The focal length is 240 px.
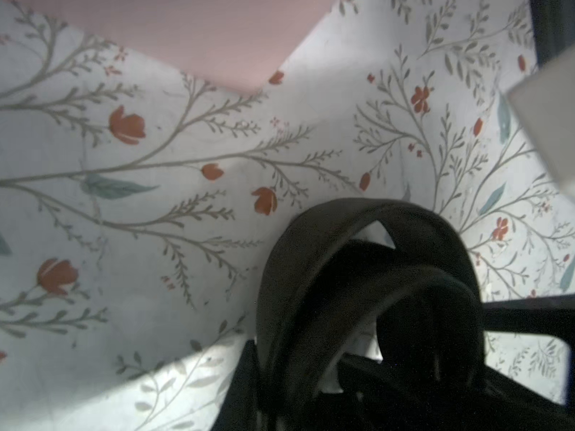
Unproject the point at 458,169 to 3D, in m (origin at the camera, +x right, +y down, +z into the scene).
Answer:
(0.099, -0.025, 0.148)

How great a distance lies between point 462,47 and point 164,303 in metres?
0.189

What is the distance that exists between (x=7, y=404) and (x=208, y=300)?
0.235 feet

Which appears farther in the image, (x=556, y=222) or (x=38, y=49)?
(x=556, y=222)

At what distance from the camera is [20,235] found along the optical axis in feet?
0.235

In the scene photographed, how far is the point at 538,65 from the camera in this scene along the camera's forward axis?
164mm

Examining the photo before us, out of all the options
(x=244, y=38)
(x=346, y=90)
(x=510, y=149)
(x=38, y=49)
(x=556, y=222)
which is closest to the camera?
(x=38, y=49)

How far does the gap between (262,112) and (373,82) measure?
0.057 m

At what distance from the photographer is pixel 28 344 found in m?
0.076

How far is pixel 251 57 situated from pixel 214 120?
0.090ft

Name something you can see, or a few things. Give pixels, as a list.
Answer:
- coil (356, 261)

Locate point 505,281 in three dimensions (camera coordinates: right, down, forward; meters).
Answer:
(0.154, 0.044, 0.182)

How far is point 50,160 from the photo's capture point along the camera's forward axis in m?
0.072

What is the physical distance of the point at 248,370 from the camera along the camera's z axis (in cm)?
7.5

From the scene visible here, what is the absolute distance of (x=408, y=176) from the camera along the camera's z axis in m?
0.133

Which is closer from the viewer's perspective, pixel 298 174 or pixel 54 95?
pixel 54 95

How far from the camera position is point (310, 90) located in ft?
0.344

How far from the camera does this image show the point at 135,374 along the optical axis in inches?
3.57
